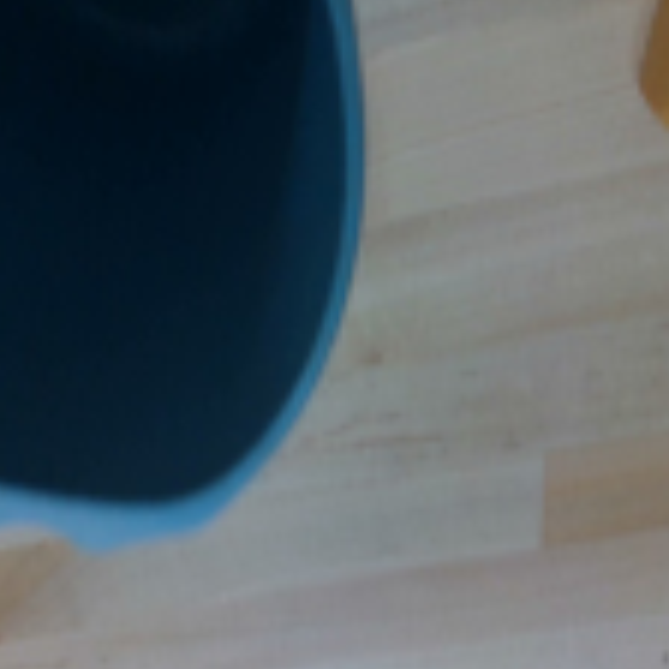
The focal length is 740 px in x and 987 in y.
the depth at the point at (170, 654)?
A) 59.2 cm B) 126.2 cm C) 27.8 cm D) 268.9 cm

C

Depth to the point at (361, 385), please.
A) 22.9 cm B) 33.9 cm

A

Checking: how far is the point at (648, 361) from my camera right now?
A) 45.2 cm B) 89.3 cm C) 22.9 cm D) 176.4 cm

C

